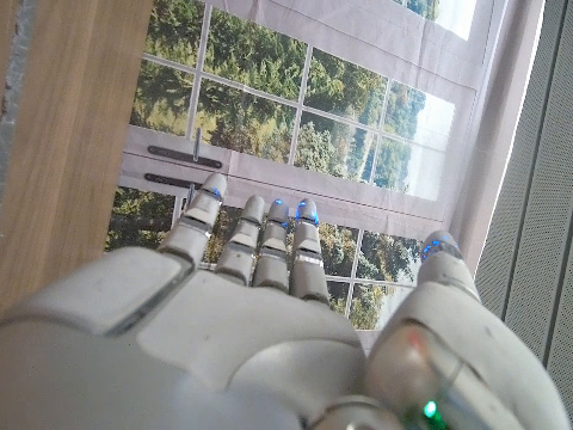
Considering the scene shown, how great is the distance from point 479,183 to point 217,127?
0.646 metres

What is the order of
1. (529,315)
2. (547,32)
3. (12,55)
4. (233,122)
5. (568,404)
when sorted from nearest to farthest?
(12,55) → (233,122) → (568,404) → (529,315) → (547,32)

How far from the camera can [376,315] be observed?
639 millimetres

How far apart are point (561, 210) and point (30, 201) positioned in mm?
1560

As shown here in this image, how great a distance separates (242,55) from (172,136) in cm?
19.4

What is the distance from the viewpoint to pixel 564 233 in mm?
966

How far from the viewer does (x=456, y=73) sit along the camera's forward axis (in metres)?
0.625

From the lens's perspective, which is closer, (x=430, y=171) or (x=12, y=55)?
(x=12, y=55)

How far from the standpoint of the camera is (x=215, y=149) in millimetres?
527

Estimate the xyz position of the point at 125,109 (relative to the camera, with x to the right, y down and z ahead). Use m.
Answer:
(-0.254, -0.156, 0.470)

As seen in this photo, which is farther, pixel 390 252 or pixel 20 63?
pixel 390 252

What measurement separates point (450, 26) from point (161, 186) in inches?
28.58

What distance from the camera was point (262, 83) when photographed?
542mm

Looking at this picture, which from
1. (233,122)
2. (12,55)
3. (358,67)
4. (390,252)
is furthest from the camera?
(390,252)

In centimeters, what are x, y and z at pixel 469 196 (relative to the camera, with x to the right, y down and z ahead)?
(48.4, -4.5, 65.3)

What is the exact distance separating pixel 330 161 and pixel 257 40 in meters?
0.256

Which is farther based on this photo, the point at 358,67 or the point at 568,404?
the point at 568,404

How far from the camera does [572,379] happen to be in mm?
856

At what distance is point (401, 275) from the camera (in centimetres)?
64.4

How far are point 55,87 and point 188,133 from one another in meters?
0.230

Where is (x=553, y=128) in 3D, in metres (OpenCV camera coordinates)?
(1.196, -0.360, 1.075)

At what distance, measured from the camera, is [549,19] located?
1.167 m

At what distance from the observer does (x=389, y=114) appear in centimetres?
59.9
